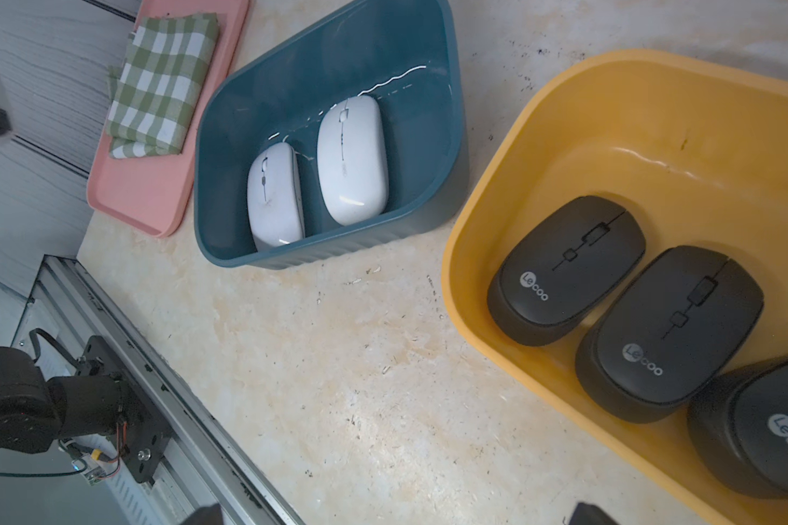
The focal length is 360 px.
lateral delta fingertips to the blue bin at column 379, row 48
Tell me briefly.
About 0.019 metres to the left.
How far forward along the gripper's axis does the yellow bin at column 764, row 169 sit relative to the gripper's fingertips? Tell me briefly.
About 0.134 metres along the axis.
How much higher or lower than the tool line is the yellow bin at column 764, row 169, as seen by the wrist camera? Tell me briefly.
I'd say 0.061 metres up.
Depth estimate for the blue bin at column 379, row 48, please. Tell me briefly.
Its depth is about 0.292 metres.
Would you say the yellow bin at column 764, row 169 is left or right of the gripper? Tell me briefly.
I'd say right.
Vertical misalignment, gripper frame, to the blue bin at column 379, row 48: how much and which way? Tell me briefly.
Jog 0.128 metres up.
